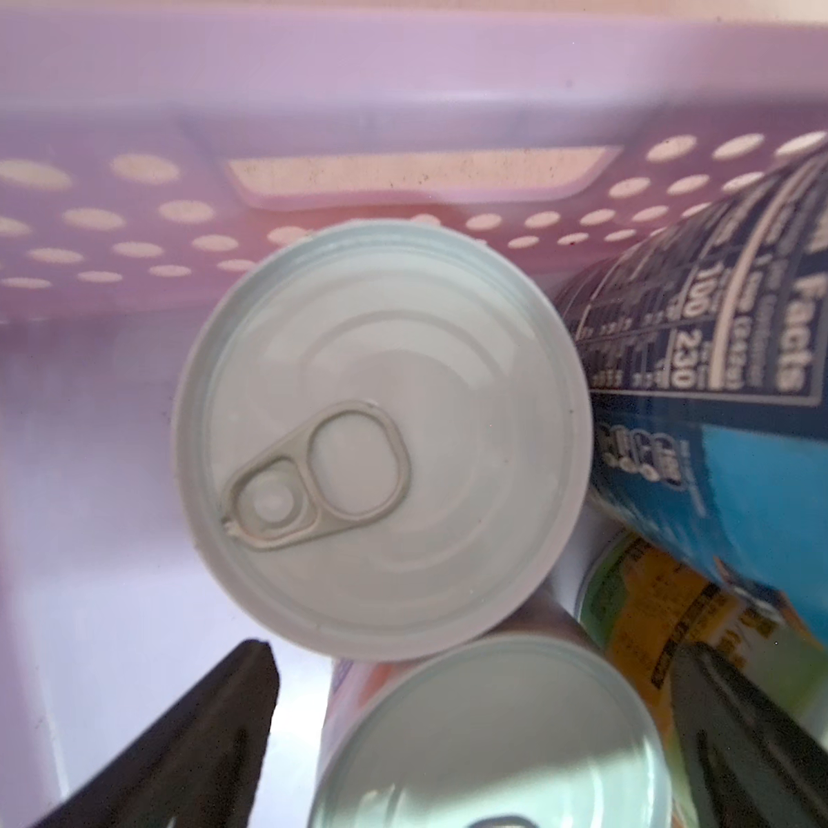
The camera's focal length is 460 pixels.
how far should the hand go to the side and up or down to be in front of the upright silver-topped can @ (487, 737)
Answer in centimetres.
Answer: In its own frame, the gripper should go toward the upright silver-topped can @ (487, 737) by 0.3 centimeters to the right and 0.8 centimeters down.
